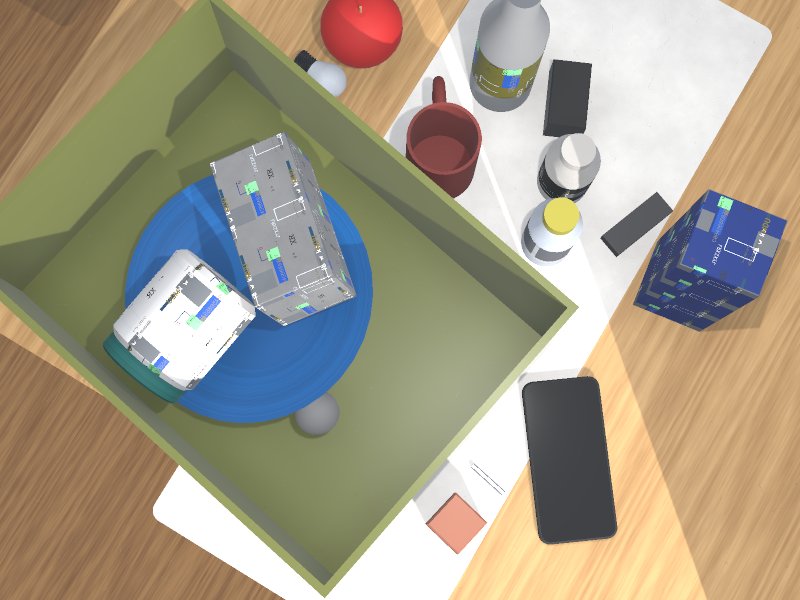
the bottle at column 551, row 231 range from camera = 1080 mm
the phone at column 569, row 460 range from camera = 1141 mm
the block at column 456, row 523 range from camera = 1101 mm
point column 221, row 258 range from camera = 1160 mm
point column 153, row 454 range from camera = 2026 mm
point column 405, row 388 range from camera = 1155 mm
camera depth of point column 91, row 24 = 2147 mm
point column 162, row 95 z-depth = 1106 mm
